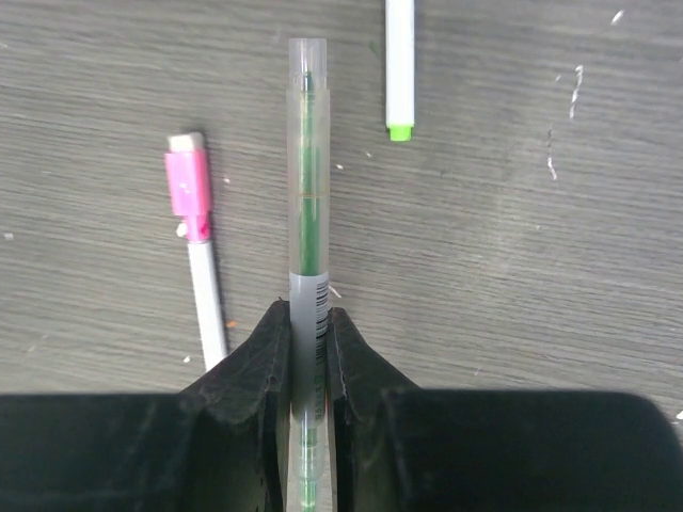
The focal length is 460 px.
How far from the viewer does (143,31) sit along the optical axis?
0.165 meters

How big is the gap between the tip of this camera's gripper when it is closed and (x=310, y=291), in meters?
0.038

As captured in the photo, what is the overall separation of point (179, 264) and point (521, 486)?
0.182 m

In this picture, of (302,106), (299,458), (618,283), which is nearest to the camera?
(302,106)

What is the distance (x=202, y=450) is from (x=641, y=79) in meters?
0.183

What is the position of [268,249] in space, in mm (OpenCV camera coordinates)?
(-30, -3, 189)

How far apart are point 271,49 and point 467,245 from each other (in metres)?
0.104

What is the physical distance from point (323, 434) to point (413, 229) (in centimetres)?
8.9

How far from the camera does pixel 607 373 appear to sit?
197 mm

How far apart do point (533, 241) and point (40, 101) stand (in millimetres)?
201

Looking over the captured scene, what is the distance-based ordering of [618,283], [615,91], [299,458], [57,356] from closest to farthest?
[299,458] → [615,91] → [618,283] → [57,356]

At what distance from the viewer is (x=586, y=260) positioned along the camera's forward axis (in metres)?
0.183

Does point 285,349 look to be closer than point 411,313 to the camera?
Yes

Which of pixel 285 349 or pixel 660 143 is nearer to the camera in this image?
pixel 285 349

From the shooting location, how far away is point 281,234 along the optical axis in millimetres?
187

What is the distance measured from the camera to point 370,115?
170mm

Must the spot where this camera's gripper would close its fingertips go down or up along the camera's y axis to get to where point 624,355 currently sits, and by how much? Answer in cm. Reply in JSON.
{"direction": "down", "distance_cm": 2.1}

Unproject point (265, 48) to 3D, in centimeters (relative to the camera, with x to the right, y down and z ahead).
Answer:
(-2.8, -7.5, 16.5)

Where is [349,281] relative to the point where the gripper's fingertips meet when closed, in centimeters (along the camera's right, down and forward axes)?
(1.4, -1.0, 4.3)

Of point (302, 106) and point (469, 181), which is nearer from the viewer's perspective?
point (302, 106)

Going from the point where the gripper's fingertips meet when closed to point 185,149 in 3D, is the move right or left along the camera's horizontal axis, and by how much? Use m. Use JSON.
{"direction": "left", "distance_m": 0.047}

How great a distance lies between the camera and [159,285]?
198mm

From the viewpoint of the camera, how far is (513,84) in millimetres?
164

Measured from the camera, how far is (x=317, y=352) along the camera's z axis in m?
0.118

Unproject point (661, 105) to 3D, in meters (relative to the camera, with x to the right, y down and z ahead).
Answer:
(0.110, -0.052, 0.164)

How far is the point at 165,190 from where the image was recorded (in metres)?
0.184

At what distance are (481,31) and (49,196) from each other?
181 millimetres
